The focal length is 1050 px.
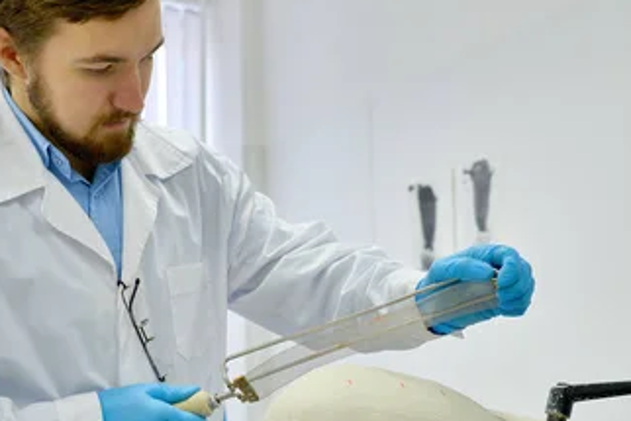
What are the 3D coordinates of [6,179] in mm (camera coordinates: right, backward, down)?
(-390, -1334, -39)

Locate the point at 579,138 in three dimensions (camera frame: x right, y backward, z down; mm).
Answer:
(614, -2443, -168)

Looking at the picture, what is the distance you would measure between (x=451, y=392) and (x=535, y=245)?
1372mm

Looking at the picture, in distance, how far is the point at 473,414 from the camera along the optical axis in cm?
121

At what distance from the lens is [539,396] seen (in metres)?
2.49

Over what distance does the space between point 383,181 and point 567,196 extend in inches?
33.0

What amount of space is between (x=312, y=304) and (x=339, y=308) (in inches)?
2.2

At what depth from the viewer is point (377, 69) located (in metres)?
3.28

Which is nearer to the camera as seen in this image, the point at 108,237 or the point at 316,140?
the point at 108,237

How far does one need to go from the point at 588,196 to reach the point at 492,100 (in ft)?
1.48

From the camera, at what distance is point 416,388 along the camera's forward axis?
1.19 metres

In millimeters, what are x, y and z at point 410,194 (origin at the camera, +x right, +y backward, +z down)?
(277, -3052, -45)

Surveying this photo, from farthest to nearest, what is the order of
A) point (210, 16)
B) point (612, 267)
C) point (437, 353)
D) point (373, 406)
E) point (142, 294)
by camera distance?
point (210, 16) > point (437, 353) > point (612, 267) > point (142, 294) > point (373, 406)

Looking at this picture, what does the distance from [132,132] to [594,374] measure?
4.41ft

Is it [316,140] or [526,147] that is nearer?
[526,147]

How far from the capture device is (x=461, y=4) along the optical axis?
2905 millimetres

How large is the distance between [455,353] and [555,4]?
3.08 feet

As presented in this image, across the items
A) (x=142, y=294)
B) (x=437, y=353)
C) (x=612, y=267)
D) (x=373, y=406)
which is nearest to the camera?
(x=373, y=406)

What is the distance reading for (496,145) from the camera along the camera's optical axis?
2716 millimetres

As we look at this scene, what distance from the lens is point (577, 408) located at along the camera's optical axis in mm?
2364

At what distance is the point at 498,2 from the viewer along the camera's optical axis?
2.76 m

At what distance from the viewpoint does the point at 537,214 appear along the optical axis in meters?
2.55
